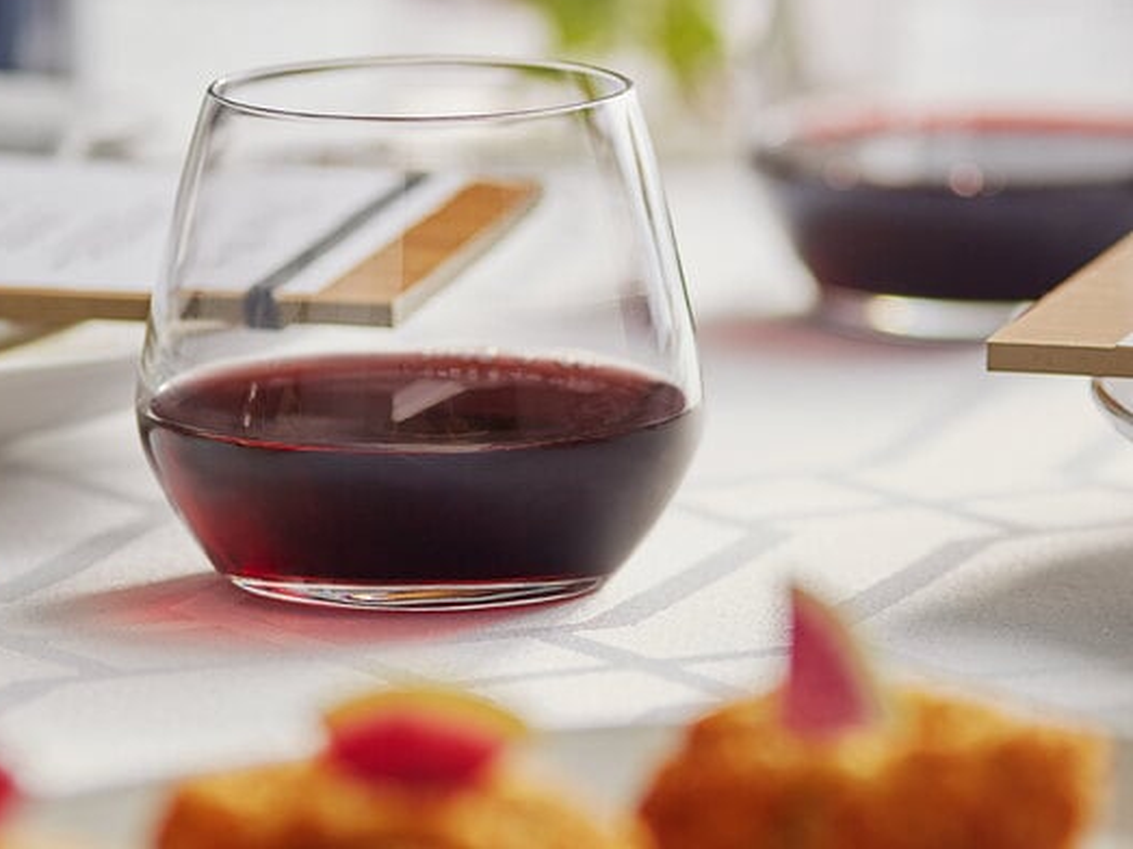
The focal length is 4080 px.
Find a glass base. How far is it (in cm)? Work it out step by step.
Pixel: (417, 592)
Edge pixels: (230, 579), (594, 588)
Size in the image = √((594 - 230)² + (588 - 579)²) = 364 px
Physical size ≈ 6.3 cm
Depth = focal length · physical size / size in the image = 4080 · 6.3 / 364 = 70.6 cm
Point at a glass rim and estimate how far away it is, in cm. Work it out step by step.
Pixel: (410, 63)
Edge pixels: (206, 89), (631, 85)
Size in the image = √((631 - 206)² + (89 - 85)²) = 425 px
Physical size ≈ 7.4 cm
Depth = focal length · physical size / size in the image = 4080 · 7.4 / 425 = 71.0 cm
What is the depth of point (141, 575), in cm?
74.2
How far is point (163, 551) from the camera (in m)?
0.757
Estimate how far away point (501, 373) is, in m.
0.697
